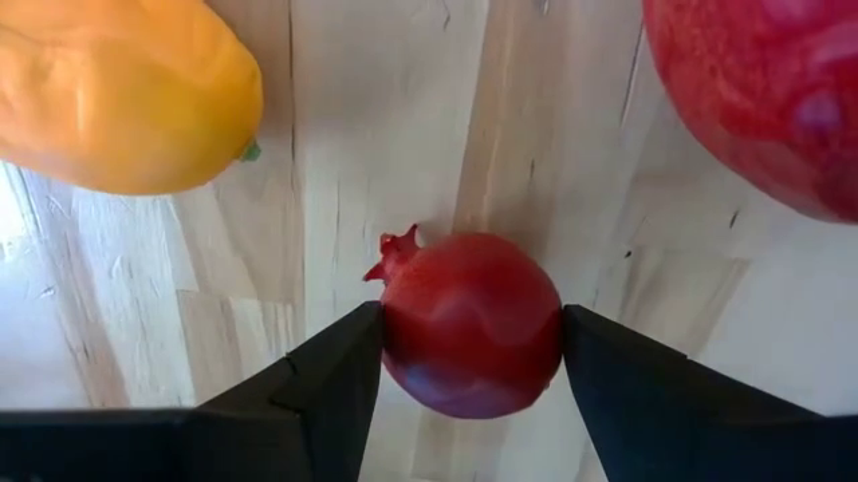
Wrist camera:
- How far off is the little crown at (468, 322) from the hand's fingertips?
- 1.5 cm
